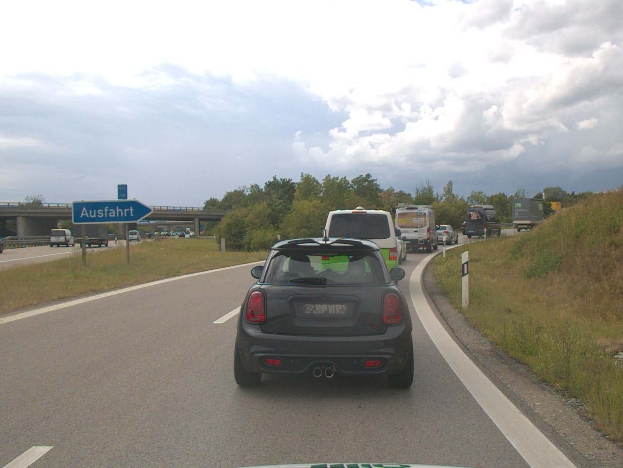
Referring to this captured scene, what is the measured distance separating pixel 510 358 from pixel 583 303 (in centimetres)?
655

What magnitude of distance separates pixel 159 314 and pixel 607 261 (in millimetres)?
11509

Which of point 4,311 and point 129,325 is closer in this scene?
point 129,325

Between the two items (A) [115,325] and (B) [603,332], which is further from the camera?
(A) [115,325]

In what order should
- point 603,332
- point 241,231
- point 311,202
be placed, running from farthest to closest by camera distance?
point 311,202 → point 241,231 → point 603,332

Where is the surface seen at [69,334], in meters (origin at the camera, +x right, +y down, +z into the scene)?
(-3.51, 1.39, 9.25)

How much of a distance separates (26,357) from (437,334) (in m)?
5.47

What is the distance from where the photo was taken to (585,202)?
29.4 m

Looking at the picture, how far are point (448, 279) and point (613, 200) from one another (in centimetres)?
984

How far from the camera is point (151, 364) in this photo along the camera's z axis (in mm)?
7205

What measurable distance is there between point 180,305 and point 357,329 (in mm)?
7633

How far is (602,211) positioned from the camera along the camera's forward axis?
71.3 feet

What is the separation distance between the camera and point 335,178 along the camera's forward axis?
74.2 m

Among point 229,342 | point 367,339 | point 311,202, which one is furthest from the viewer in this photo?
point 311,202

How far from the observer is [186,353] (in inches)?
306

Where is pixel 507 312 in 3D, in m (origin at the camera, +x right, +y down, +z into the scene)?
(3.59, 1.38, 11.47)

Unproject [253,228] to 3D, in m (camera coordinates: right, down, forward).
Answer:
(-5.67, -0.50, 61.37)

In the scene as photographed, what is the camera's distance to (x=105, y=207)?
92.0ft

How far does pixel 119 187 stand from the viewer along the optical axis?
2834 centimetres

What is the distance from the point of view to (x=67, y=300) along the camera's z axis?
13279 millimetres

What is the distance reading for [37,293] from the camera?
1476 cm

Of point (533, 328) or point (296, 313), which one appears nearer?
point (296, 313)

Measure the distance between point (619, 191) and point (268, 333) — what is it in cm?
2055
